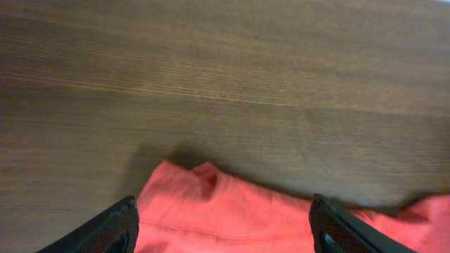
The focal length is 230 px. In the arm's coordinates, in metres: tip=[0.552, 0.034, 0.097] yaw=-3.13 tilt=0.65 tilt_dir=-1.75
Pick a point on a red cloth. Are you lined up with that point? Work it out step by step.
Red cloth: pixel (208, 213)
Spot straight below the gripper: (207, 187)
Error right in the picture ≈ 0.001 m
Error up in the picture ≈ -0.021 m
Picture right, in the arm's axes = (cos(yaw), sin(yaw)) = (cos(-3.13), sin(-3.13)) = (-1.000, -0.012)
Picture up, in the arm's axes = (-sin(yaw), cos(yaw)) = (0.012, -1.000)
Move = error right × picture right + error up × picture up = 0.001 × (-1.000, -0.012) + (-0.021) × (0.012, -1.000) = (-0.001, 0.021) m
New position = tip + move = (0.552, 0.034) + (-0.001, 0.021) = (0.551, 0.055) m
Distance to move = √((-0.001)² + 0.021²) = 0.021 m
Lined up (within 0.02 m)? 0.021 ≥ 0.02, so no
